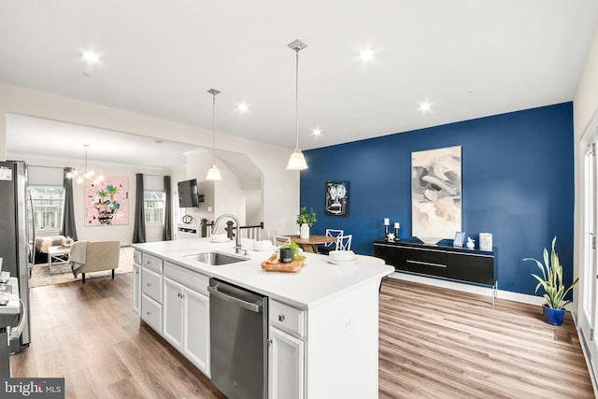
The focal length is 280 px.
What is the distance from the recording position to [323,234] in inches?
254

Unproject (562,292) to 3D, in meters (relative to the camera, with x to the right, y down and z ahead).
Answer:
(3.15, 1.11, 3.40)

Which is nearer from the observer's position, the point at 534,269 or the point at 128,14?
the point at 128,14

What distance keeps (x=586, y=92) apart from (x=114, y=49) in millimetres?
4306

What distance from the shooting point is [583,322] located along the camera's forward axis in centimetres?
279

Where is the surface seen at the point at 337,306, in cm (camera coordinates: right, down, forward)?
(22, 61, 163)

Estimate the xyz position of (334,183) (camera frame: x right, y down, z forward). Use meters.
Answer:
(0.76, -0.34, 6.18)

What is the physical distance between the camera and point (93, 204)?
862cm

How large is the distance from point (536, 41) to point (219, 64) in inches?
107

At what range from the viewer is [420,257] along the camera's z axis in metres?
4.45

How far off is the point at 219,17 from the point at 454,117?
365 cm

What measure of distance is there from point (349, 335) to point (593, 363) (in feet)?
6.96

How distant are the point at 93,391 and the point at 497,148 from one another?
17.4 feet

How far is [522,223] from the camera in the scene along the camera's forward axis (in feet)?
12.9

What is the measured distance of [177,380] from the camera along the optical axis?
7.29ft

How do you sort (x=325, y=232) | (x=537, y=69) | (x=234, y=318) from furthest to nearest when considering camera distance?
(x=325, y=232)
(x=537, y=69)
(x=234, y=318)

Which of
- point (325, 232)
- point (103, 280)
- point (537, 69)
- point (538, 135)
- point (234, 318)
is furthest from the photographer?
point (325, 232)

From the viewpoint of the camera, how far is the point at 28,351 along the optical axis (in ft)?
8.69

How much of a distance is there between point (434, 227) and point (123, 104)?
4.94m

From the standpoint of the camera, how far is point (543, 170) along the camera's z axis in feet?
12.4

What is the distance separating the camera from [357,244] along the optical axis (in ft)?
18.9

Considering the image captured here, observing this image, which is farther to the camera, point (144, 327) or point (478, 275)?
point (478, 275)

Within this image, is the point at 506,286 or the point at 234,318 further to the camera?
the point at 506,286
